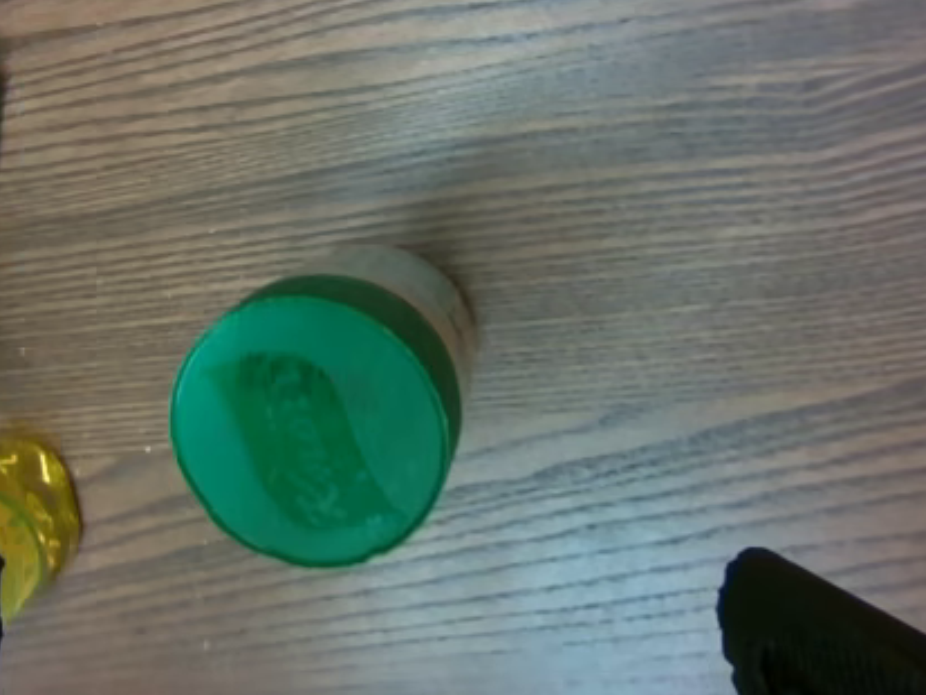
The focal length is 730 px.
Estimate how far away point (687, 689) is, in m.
0.248
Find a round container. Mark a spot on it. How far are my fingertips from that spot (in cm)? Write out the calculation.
Where the fingertips would meet: at (375, 584), depth ~ 9.5 cm
Round container: at (321, 386), depth ~ 15.8 cm
Forward = object depth - fingertip depth = 15.8 - 9.5 = 6.3 cm
Right of the fingertips ~ -1.2 cm
Down from the fingertips ~ -2.0 cm
Distance = sqrt(forward**2 + right**2 + down**2) = sqrt(6.3**2 + (-1.2)**2 + (-2.0)**2) = 6.7 cm
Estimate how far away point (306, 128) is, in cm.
23.1
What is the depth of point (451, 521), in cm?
25.1
